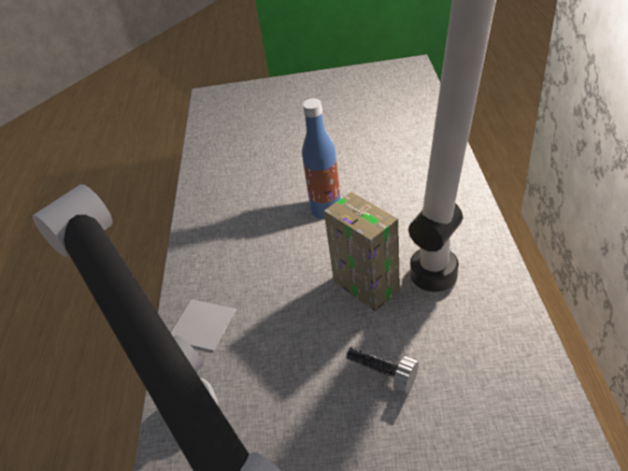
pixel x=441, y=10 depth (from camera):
70.1in.
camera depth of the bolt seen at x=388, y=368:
32.0in.
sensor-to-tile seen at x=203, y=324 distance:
37.1in.
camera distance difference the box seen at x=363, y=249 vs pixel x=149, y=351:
13.3in.
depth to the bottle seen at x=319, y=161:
39.5in.
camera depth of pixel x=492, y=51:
106.6in.
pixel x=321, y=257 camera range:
40.4in.
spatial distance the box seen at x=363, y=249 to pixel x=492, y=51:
86.3in.
